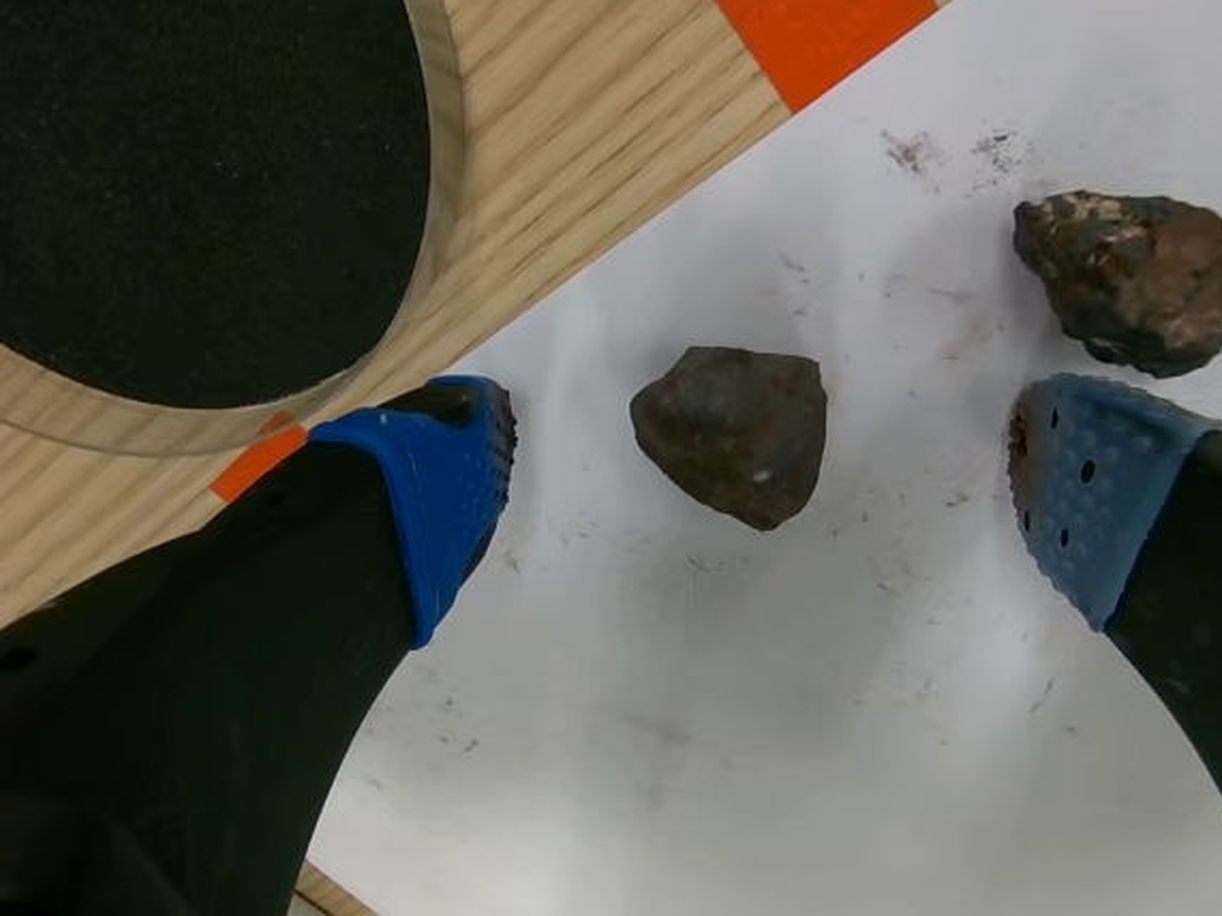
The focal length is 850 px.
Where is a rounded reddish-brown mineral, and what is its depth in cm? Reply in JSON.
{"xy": [730, 437], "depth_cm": 9.9}
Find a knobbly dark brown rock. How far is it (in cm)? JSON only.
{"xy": [1126, 272], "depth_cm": 8.7}
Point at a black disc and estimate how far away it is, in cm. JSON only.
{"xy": [193, 127], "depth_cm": 10.3}
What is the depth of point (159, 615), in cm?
6.6
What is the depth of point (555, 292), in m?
0.112
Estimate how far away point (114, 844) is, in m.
0.054
